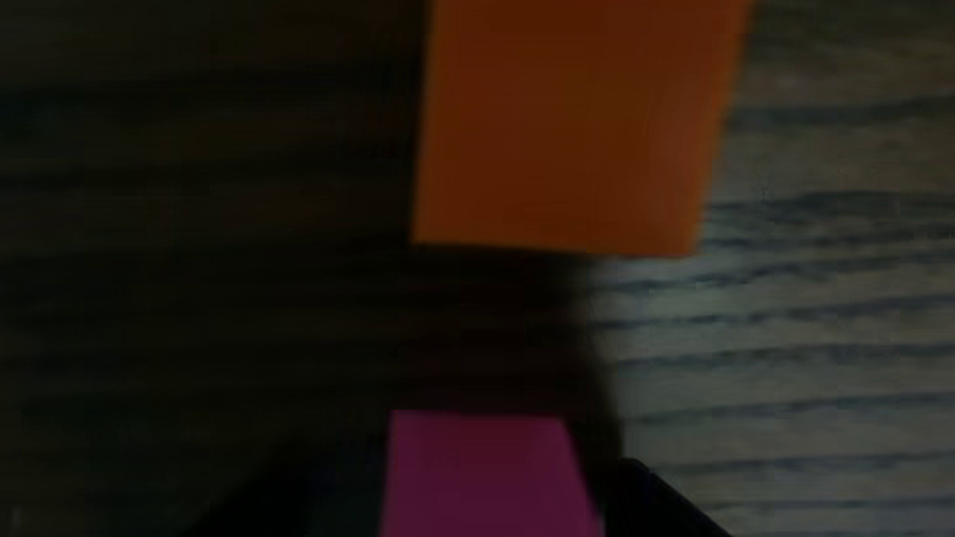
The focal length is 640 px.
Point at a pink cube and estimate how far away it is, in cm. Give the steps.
Pixel: (487, 506)
Edge pixels: (381, 510), (600, 521)
Span in pixels = √((600 − 381)² + (521 − 510)²) = 219 px
Physical span ≈ 2.6 cm
Distance = focal length × physical span ÷ span in pixels = 640 × 2.6 ÷ 219 = 7.6 cm
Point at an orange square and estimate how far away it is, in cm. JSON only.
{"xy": [585, 85], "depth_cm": 5.2}
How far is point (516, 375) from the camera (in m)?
0.092
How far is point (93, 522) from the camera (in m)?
0.098
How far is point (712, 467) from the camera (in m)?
0.099
